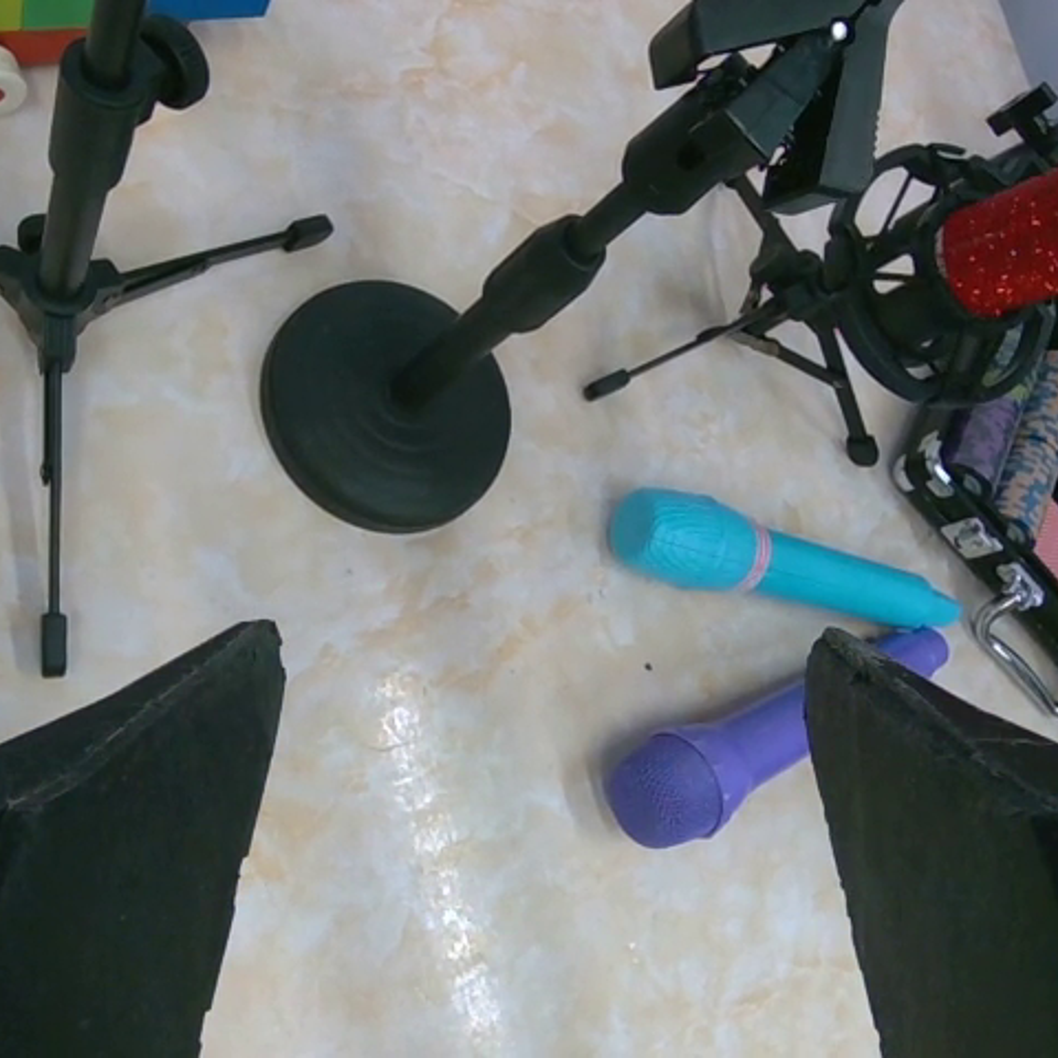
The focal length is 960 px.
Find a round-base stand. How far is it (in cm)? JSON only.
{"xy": [391, 463], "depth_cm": 39.0}
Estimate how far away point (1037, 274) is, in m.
0.304
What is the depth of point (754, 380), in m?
0.535
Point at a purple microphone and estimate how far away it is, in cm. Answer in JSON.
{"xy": [695, 770], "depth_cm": 39.5}
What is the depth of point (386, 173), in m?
0.441
